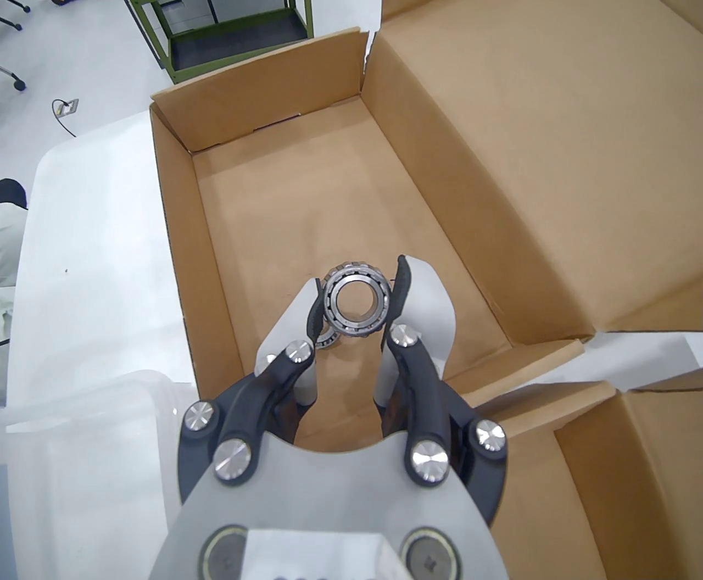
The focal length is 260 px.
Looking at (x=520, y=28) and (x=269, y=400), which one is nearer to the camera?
(x=269, y=400)

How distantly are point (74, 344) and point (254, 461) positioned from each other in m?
0.28

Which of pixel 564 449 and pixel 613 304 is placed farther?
pixel 564 449

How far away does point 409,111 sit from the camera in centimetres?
21.9

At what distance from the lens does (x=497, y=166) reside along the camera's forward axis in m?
0.17

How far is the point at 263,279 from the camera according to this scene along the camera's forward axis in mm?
224

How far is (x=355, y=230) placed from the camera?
0.766 feet

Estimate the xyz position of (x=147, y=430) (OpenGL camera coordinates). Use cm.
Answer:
(-15.3, -11.9, -19.4)

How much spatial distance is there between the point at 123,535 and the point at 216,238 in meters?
0.24

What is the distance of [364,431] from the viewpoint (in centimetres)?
16.4

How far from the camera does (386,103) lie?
24.5 cm

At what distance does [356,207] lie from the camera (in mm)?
241

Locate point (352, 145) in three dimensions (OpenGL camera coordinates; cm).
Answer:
(0.8, 13.5, -26.5)

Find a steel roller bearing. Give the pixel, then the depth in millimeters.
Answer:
(356,300), 200 millimeters

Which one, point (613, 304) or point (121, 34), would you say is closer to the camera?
point (613, 304)

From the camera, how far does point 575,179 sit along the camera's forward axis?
0.15 m

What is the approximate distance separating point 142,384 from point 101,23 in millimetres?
2628

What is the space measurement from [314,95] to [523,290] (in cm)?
26.9
